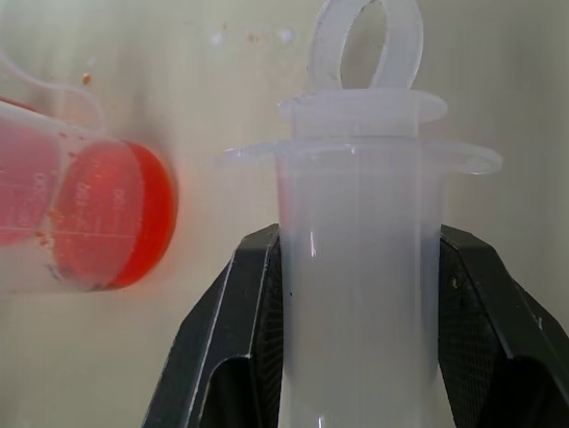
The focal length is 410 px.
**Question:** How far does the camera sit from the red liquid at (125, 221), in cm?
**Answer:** 15.8cm

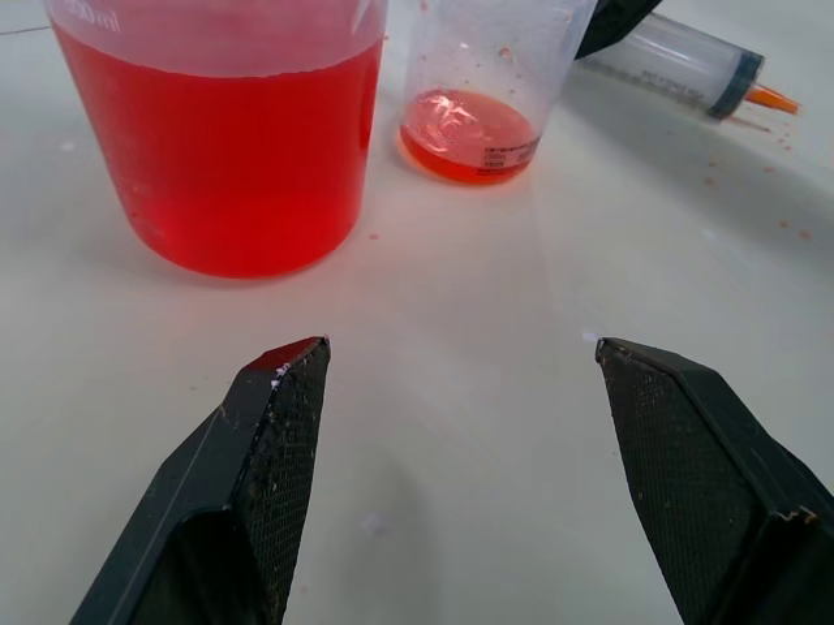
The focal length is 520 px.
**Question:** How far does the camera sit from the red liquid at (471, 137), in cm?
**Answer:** 21.0cm

